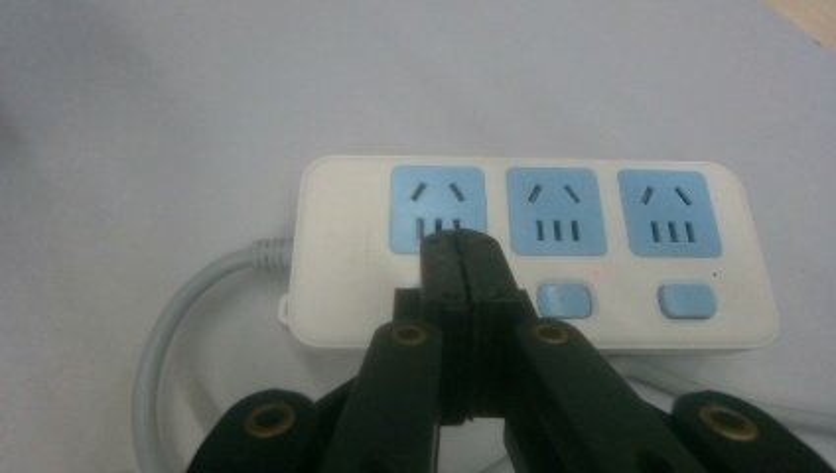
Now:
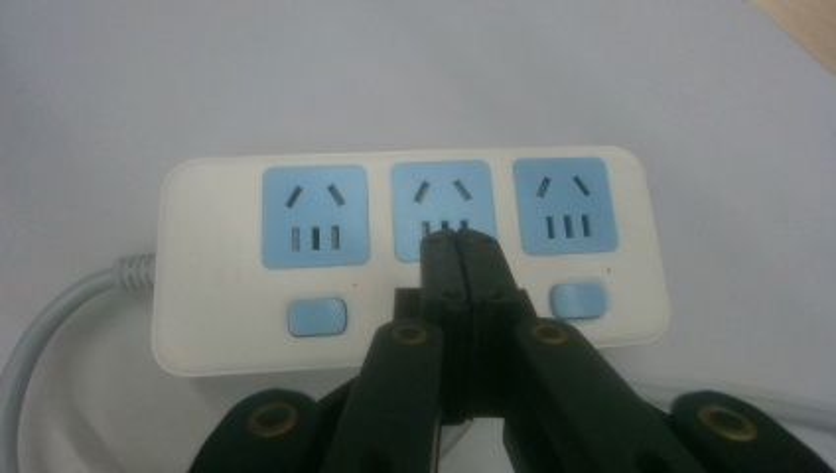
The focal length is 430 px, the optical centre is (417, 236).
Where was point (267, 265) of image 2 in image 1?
[393, 249]
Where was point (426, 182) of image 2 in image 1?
[539, 185]
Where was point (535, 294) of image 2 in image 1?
[644, 292]
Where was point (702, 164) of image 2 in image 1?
[790, 190]
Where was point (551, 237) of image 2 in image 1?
[656, 240]
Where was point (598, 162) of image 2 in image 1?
[697, 176]
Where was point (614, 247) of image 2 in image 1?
[718, 253]
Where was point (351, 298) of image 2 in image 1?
hidden
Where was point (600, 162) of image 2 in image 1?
[699, 176]
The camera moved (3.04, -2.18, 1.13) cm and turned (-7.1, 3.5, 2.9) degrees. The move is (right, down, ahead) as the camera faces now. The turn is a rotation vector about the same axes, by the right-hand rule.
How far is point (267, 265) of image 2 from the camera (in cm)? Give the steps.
In image 1: (393, 249)
Lens distortion: small
With the camera's turn undone = (393, 249) rotated by (7.1, -3.5, -2.9) degrees = (366, 197)
Disparity in x = 366 − 267 = 99 px
Pixels from centre = 366 − 417 = -51 px
Depth = (focal length × move right − pixels from centre × move ahead) ÷ disparity = (430 × 3.04 − (-51) × 1.13) ÷ 99 = (1307.2 − (-57.63)) ÷ 99 = 1364.83 ÷ 99 = 13.8 cm
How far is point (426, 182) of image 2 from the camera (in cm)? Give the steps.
In image 1: (539, 185)
Lens distortion: small
With the camera's turn undone = (539, 185) rotated by (7.1, -3.5, -2.9) degrees = (509, 126)
Disparity in x = 509 − 426 = 83 px
Pixels from centre = 509 − 417 = 92 px
Depth = (focal length × move right − pixels from centre × move ahead) ÷ disparity = (430 × 3.04 − 92 × 1.13) ÷ 83 = (1307.2 − 103.96) ÷ 83 = 1203.24 ÷ 83 = 14.5 cm
